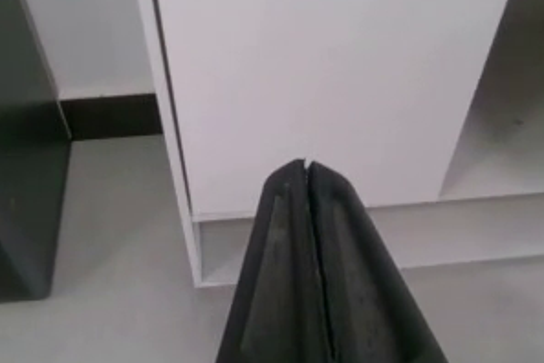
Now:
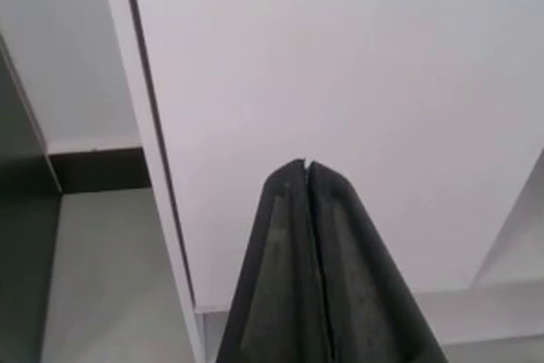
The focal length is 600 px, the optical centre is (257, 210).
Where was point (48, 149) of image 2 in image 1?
[60, 95]
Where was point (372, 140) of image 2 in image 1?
[340, 41]
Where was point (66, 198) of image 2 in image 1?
[76, 144]
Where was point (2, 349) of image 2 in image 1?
[20, 259]
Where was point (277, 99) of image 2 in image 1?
out of view
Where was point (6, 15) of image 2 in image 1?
out of view
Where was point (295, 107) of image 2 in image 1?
[273, 7]
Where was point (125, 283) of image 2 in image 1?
[130, 215]
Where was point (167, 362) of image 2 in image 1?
[168, 281]
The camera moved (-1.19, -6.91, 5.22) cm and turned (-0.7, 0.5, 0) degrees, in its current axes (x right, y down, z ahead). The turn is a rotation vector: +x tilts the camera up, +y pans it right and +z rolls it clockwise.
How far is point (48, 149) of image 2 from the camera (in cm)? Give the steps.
In image 1: (60, 95)
Lens distortion: small
Corrected for the turn = (60, 95) rotated by (0.7, -0.5, 0) degrees = (54, 87)
Shift in y = 87 - 149 = -62 px
Pixels from centre = 87 - 210 = -123 px
Depth = (focal length * move down - pixels from centre * move ahead) / shift = (600 * (-6.91) - (-123) * 5.22) / (-62) = (-4146 - (-642.06)) / (-62) = -3503.94 / (-62) = 56.5 cm
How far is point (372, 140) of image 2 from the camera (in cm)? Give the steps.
In image 1: (340, 41)
Lens distortion: small
Corrected for the turn = (340, 41) rotated by (0.7, -0.5, 0) degrees = (335, 33)
Shift in y = 33 - 140 = -107 px
Pixels from centre = 33 - 210 = -177 px
Depth = (focal length * move down - pixels from centre * move ahead) / shift = (600 * (-6.91) - (-177) * 5.22) / (-107) = (-4146 - (-923.94)) / (-107) = -3222.06 / (-107) = 30.1 cm
